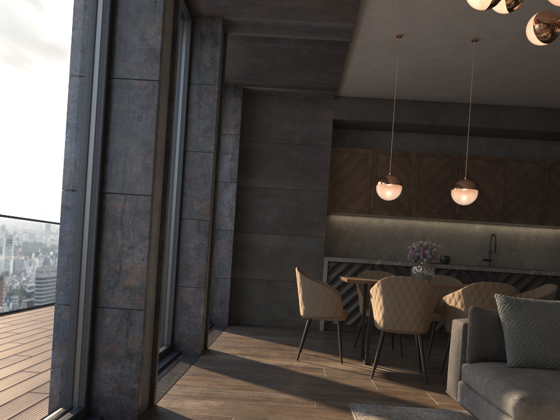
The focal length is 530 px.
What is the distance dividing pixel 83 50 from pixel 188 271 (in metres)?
2.44

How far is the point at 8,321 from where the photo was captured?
1949mm

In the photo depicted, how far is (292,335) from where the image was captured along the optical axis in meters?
6.09

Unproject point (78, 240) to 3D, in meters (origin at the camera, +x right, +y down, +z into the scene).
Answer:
(-0.99, 0.15, 2.58)

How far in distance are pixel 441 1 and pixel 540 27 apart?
141 centimetres

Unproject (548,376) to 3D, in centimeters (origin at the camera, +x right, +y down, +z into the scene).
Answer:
(144, 89, 276)

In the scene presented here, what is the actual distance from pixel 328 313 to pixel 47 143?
301 centimetres

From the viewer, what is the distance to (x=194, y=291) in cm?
462

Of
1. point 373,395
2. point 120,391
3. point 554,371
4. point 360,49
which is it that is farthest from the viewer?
point 360,49

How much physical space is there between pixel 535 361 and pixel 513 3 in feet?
6.62

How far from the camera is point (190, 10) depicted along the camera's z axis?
471cm

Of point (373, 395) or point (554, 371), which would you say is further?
point (373, 395)

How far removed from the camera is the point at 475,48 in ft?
17.3

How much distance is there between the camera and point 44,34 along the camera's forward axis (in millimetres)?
2188

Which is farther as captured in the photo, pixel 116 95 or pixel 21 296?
pixel 116 95

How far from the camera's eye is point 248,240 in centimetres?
689

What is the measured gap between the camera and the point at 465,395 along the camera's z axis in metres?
3.14

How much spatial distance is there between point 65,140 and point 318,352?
3.48 m

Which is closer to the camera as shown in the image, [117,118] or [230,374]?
[117,118]

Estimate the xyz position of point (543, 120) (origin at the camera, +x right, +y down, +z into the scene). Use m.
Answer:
(3.40, -1.15, 6.93)

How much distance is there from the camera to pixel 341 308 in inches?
182

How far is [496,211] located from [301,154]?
268 centimetres

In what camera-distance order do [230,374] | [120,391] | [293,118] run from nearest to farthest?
1. [120,391]
2. [230,374]
3. [293,118]
